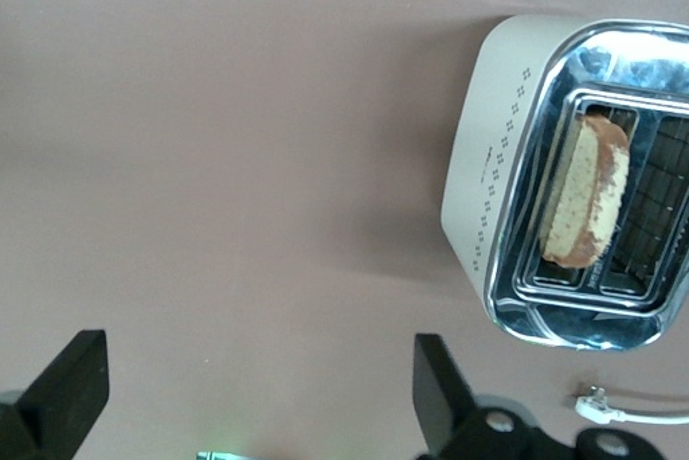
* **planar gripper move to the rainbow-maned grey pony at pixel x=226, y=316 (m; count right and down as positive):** not in view
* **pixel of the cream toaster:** x=498, y=166
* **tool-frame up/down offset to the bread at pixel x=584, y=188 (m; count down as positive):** -0.015
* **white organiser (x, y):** no white organiser in this image
